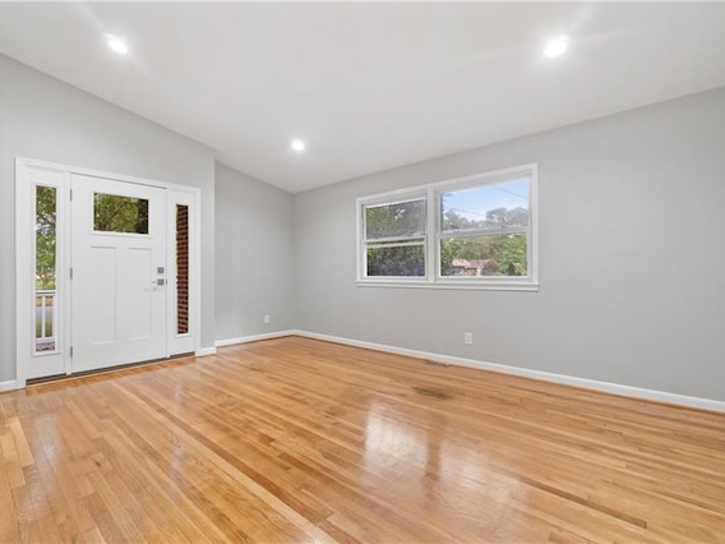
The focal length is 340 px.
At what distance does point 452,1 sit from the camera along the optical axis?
221 centimetres

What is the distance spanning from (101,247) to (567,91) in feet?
16.1

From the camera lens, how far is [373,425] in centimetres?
248

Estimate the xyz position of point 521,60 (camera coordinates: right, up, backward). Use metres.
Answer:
(1.22, 1.62, -2.67)

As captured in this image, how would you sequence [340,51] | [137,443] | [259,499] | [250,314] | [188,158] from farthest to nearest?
[250,314], [188,158], [340,51], [137,443], [259,499]

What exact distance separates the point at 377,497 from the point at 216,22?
3383 mm

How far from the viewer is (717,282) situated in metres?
2.78

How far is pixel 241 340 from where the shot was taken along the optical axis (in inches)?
211

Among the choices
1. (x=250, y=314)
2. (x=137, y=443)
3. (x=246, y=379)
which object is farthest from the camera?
(x=250, y=314)

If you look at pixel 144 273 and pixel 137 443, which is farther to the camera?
pixel 144 273

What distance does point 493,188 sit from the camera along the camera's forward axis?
3989 millimetres

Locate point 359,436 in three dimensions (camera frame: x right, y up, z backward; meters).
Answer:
(-0.03, -1.11, -2.31)

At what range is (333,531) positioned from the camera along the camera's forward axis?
4.75ft

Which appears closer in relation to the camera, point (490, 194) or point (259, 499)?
point (259, 499)

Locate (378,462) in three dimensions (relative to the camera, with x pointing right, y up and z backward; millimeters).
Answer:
(89, -1103, -1984)

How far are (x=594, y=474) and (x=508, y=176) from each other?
2908mm

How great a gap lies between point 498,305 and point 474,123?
6.41 ft

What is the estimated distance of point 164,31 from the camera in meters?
2.75

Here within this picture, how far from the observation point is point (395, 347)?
4.76 m

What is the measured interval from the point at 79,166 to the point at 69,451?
302cm

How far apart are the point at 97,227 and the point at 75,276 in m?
0.58

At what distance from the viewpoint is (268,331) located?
19.0ft

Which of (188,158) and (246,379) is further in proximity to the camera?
(188,158)
